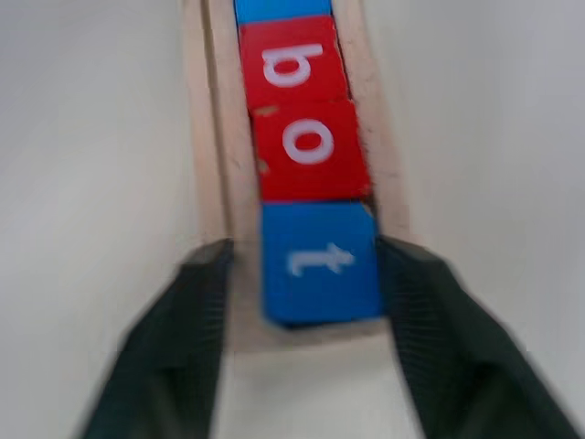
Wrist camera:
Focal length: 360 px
For my lab report, what is the width of the blue block @ (320, 251)?
3.1 centimeters
